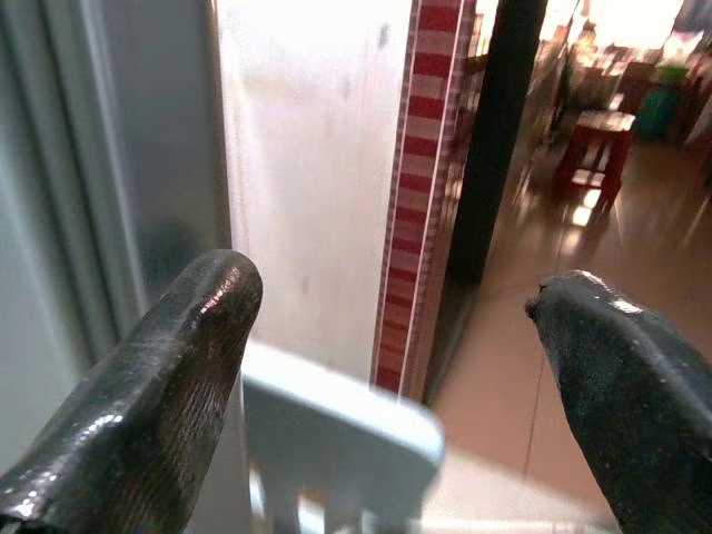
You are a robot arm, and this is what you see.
> So how far away from us is pixel column 460, row 105 in this picture? I need it in mm. Digits only.
547
> Find the distance between pixel column 603, row 306 and the camera. I need it in mm. Digits only.
79
> how far away is pixel column 371, row 86 from the camera in this shot
I need it in mm. Digits only.
618
> depth of pixel column 250, row 132
I need it in mm. Digits only.
743
> Camera-to-pixel column 628, row 460 range? I need it in mm. Digits only.
69
